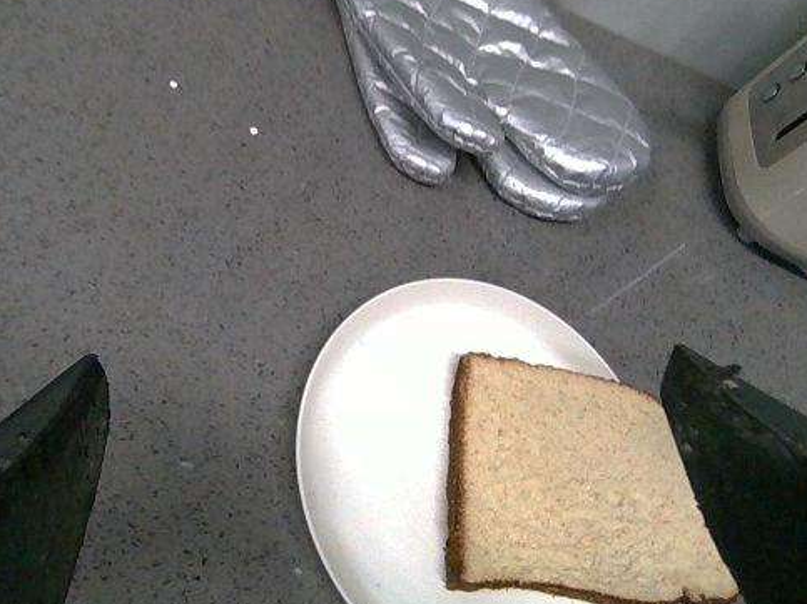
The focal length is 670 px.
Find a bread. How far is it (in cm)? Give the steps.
Pixel: (573, 504)
Edges: (582, 597), (608, 380)
Size in the image = √((608 − 582)² + (597 − 380)²) = 219 px
Physical size ≈ 10.7 cm
Distance from the camera = focal length × physical size / size in the image = 670 × 10.7 / 219 = 32.7 cm
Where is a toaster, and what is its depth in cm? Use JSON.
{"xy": [786, 124], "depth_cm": 44.2}
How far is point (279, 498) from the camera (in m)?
0.290
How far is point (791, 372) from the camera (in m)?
0.422
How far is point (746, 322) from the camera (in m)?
0.434
